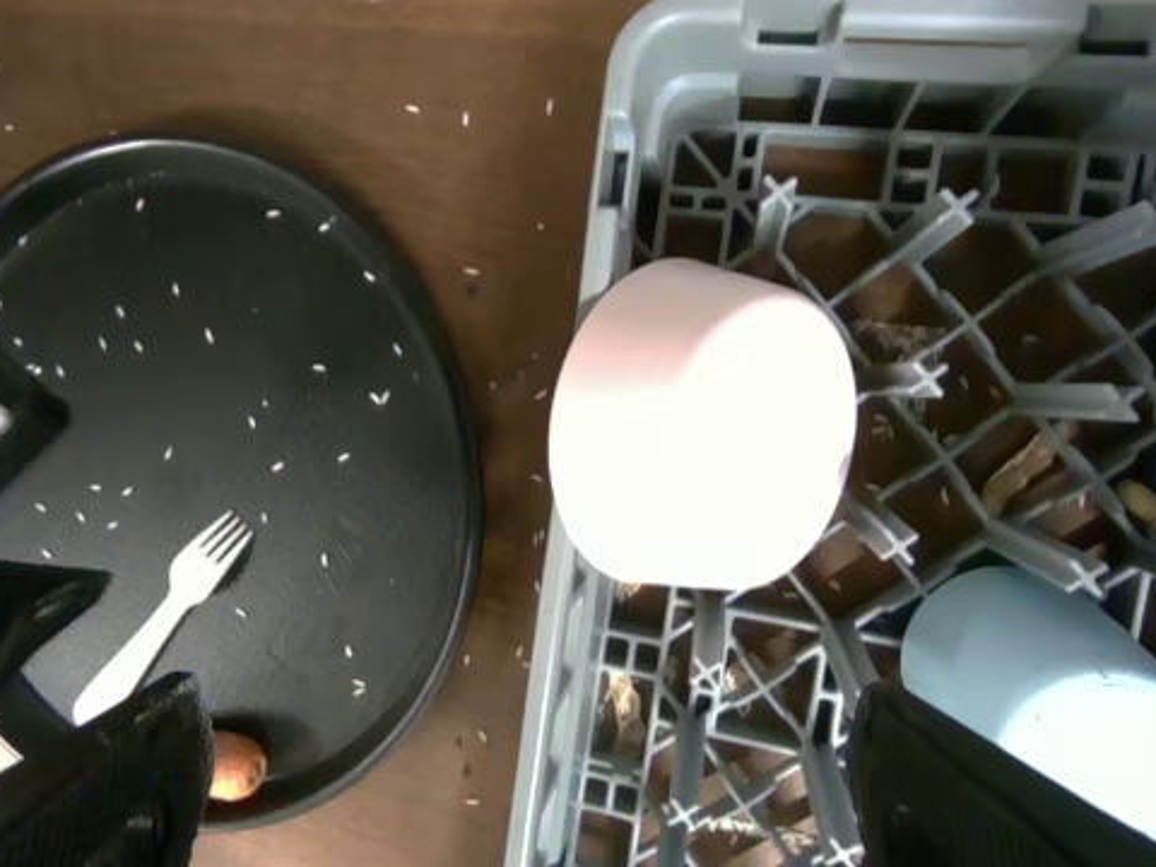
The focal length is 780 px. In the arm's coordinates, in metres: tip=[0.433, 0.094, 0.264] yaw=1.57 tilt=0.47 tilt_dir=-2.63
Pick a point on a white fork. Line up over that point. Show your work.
White fork: at (201, 564)
Spot straight below the gripper: (641, 530)
Error right in the picture ≈ -0.238 m
Error up in the picture ≈ -0.042 m
Picture right, in the arm's axes = (cos(yaw), sin(yaw)) = (cos(1.57), sin(1.57)) = (0.001, 1.000)
Picture up, in the arm's axes = (-sin(yaw), cos(yaw)) = (-1.000, 0.001)
Move = error right * picture right + error up * picture up = -0.238 * (0.001, 1.000) + (-0.042) * (-1.000, 0.001) = (0.042, -0.238) m
New position = tip + move = (0.433, 0.094) + (0.042, -0.238) = (0.475, -0.144) m
Distance to move = sqrt(0.042^2 + (-0.238)^2) = 0.242 m
Lined up before moving (within 0.02 m)? 0.242 >= 0.02, so no
